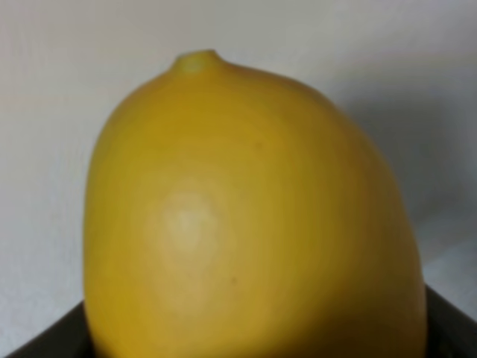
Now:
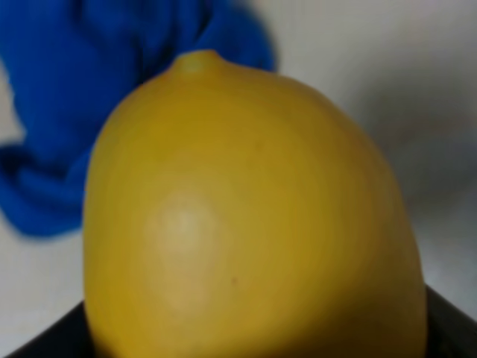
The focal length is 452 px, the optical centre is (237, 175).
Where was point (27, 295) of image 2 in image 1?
[166, 40]
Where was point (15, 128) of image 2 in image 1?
out of view
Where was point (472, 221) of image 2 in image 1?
out of view
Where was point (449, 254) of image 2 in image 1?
out of view
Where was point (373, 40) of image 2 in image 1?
out of view
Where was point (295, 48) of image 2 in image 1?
out of view
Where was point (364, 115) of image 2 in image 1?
out of view
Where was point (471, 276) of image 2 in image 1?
out of view
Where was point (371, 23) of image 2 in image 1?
out of view
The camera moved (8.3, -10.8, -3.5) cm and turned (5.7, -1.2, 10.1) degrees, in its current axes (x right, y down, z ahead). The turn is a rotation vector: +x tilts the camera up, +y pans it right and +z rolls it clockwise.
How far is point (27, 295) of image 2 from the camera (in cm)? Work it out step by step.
In image 1: (166, 40)
Lens distortion: small
With the camera's turn undone = (166, 40) rotated by (-5.7, 1.2, -10.1) degrees = (159, 101)
Parallax in y = 101 - 295 = -194 px
Pixels from centre = 101 - 175 = -74 px
Depth = (focal length * move down - pixels from centre * move ahead) / parallax = (452 * (-10.8) - (-74) * (-3.5)) / (-194) = (-4881.6 - 259) / (-194) = -5140.6 / (-194) = 26.5 cm
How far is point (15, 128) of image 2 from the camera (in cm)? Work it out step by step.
In image 1: out of view, so can't triangulate
Depth ~ 26.4 cm
